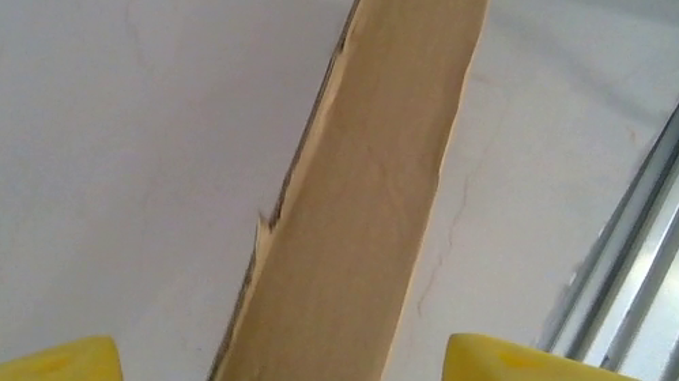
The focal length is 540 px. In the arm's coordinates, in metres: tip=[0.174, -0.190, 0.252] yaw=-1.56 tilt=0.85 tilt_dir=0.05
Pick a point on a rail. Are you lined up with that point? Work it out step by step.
Rail: at (641, 259)
Where the gripper would land, going straight down: (295, 375)
Error right in the image ≈ 0.213 m
Error up in the image ≈ 0.068 m
Image right, in the arm's axes = (cos(yaw), sin(yaw)) = (cos(-1.56), sin(-1.56)) = (0.011, -1.000)
Image up, in the arm's axes = (-sin(yaw), cos(yaw)) = (1.000, 0.011)
Move = error right × image right + error up × image up = 0.213 × (0.011, -1.000) + 0.068 × (1.000, 0.011) = (0.070, -0.212) m
New position = tip + move = (0.174, -0.190) + (0.070, -0.212) = (0.244, -0.402) m
Distance to move = √(0.070² + (-0.212)²) = 0.223 m
Lined up (within 0.02 m)? 0.223 ≥ 0.02, so no
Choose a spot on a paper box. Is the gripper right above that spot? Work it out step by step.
Paper box: at (381, 206)
Where the gripper would land, going straight down: (295, 375)
Error right in the image ≈ 0.032 m
Error up in the image ≈ 0.055 m
Image right, in the arm's axes = (cos(yaw), sin(yaw)) = (cos(-1.56), sin(-1.56)) = (0.011, -1.000)
Image up, in the arm's axes = (-sin(yaw), cos(yaw)) = (1.000, 0.011)
Move = error right × image right + error up × image up = 0.032 × (0.011, -1.000) + 0.055 × (1.000, 0.011) = (0.055, -0.031) m
New position = tip + move = (0.174, -0.190) + (0.055, -0.031) = (0.229, -0.221) m
Distance to move = √(0.055² + (-0.031)²) = 0.063 m
Lined up (within 0.02 m)? 0.063 ≥ 0.02, so no
